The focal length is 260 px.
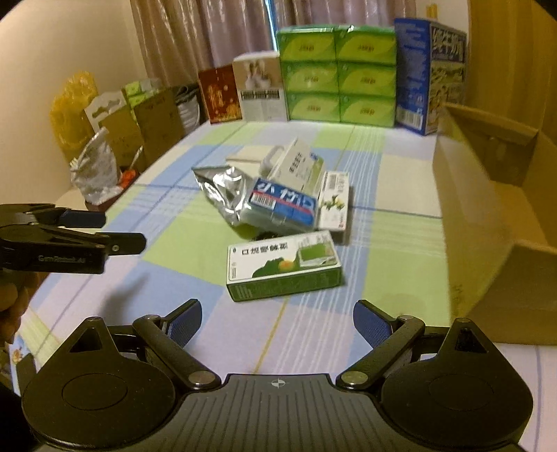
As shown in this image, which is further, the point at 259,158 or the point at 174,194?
the point at 259,158

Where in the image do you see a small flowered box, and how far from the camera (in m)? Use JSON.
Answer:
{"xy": [334, 202], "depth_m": 0.326}

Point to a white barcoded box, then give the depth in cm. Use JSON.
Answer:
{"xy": [296, 160], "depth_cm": 35.9}

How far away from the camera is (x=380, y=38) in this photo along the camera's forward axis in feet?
1.260

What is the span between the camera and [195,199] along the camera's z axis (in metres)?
0.425

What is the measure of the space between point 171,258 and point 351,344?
247mm

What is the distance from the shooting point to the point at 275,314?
25.3 centimetres

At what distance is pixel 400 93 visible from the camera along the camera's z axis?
480 mm

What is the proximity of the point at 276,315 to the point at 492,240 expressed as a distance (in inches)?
8.08

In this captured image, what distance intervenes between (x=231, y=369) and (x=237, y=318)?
0.054m

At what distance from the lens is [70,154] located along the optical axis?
1.160 meters

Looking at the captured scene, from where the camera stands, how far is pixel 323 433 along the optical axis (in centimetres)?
4.0

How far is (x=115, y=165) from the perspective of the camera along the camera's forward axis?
102.7cm

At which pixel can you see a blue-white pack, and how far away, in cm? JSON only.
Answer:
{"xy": [282, 205], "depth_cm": 28.8}

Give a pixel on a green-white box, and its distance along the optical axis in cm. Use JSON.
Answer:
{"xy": [284, 266], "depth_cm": 25.6}

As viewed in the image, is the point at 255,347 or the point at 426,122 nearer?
the point at 255,347

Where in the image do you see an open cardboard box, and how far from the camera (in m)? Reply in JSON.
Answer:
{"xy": [487, 209], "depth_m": 0.156}

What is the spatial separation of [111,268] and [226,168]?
0.233 meters

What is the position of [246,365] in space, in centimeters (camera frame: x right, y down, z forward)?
(-2.7, 11.3, 21.6)

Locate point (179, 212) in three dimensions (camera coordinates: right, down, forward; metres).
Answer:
(-0.158, -0.046, 0.403)

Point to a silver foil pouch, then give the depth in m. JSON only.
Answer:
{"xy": [223, 188], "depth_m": 0.380}

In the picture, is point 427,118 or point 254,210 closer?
point 254,210

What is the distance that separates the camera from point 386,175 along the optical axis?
402 mm
